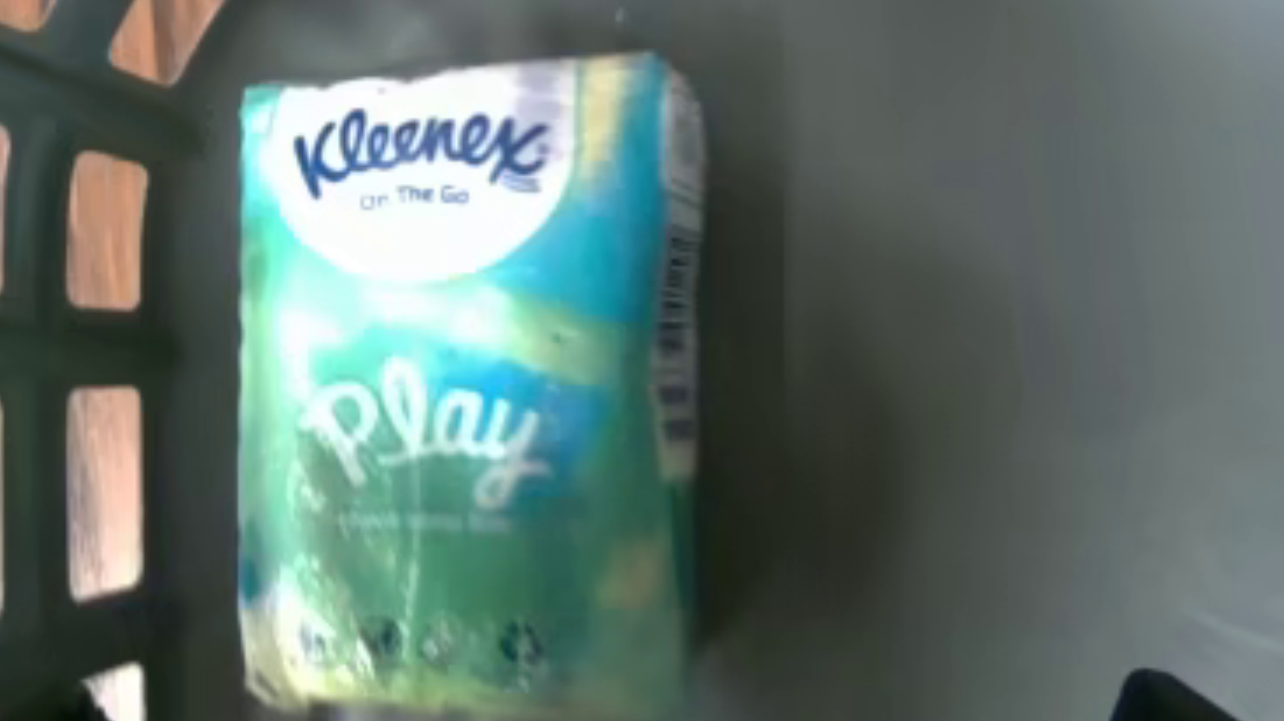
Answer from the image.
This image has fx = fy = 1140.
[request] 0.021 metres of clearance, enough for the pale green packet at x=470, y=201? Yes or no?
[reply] No.
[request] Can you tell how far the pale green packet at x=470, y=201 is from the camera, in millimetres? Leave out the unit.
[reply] 126
